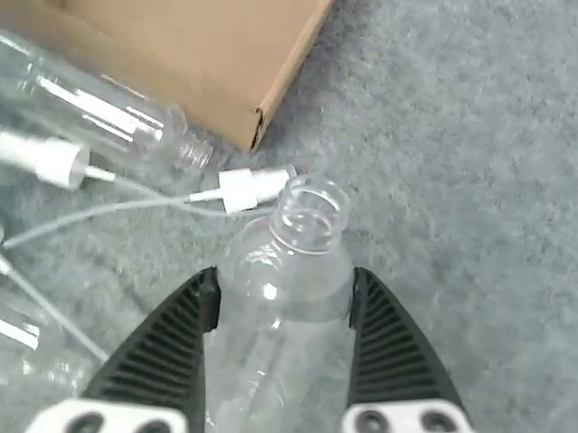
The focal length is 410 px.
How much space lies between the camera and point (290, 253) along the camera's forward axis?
0.427 ft

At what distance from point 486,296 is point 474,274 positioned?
0.015m

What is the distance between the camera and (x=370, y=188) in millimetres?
258

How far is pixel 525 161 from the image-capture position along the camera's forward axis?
0.934 feet

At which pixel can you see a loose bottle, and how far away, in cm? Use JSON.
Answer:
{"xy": [99, 108], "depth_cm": 23.5}

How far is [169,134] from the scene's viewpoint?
24.0 centimetres

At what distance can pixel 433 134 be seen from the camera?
274mm

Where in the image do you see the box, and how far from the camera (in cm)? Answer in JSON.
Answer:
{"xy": [208, 54], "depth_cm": 24.9}

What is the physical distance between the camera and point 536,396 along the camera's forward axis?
256 millimetres

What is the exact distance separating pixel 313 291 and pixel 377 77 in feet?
0.631

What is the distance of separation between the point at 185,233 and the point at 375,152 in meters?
0.129

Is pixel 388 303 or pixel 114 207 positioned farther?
pixel 114 207

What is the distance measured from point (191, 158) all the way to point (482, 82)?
0.209 metres

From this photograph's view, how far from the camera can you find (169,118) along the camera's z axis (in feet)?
0.795

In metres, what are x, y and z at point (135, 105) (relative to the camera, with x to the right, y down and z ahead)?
(-0.095, -0.065, 0.239)

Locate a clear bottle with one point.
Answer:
(282, 302)

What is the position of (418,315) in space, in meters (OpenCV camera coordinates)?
(0.074, 0.060, 0.250)

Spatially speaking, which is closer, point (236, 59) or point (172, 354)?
point (172, 354)

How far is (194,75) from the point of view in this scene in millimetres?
245

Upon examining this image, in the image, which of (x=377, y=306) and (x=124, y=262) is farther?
(x=124, y=262)
